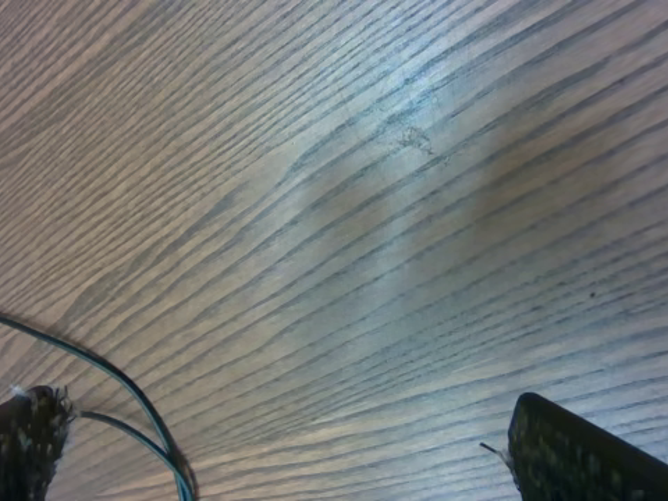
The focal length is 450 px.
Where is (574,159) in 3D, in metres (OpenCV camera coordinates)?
(0.086, -0.033, 0.169)

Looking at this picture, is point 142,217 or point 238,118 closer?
point 238,118

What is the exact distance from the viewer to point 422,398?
0.210m

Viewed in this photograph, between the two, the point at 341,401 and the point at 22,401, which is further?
the point at 341,401

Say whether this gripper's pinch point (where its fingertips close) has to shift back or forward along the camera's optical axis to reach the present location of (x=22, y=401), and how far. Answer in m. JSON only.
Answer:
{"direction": "back", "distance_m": 0.018}

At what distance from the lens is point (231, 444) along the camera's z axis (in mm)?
247

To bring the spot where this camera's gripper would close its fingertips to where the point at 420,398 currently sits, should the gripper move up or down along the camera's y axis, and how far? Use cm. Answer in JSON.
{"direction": "down", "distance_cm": 3.3}

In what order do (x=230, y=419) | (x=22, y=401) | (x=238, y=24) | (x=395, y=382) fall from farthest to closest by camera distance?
1. (x=230, y=419)
2. (x=395, y=382)
3. (x=238, y=24)
4. (x=22, y=401)

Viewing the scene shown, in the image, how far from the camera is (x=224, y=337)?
22.9cm

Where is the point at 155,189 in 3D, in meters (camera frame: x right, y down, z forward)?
(-0.089, -0.030, 0.217)

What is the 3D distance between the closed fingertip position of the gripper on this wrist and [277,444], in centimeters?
16.1

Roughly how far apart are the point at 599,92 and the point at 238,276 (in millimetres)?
162

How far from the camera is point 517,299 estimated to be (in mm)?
187

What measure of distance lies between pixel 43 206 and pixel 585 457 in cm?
26.5

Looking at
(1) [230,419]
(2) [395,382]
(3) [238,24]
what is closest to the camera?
(3) [238,24]

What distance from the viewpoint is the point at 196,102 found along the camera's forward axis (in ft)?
0.653

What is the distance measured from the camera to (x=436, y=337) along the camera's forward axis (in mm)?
200

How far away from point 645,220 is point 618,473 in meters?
0.127

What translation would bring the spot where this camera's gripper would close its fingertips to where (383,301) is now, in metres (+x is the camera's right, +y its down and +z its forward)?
(0.030, -0.012, 0.107)

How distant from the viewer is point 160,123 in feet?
0.677

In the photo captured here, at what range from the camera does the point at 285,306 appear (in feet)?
0.705

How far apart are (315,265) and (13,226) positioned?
18.5 cm

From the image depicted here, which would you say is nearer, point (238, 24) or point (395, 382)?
point (238, 24)

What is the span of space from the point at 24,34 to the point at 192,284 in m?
0.153

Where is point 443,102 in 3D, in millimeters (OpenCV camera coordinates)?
(41, -56, 175)

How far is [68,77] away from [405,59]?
0.164 metres

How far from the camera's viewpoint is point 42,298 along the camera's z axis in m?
0.257
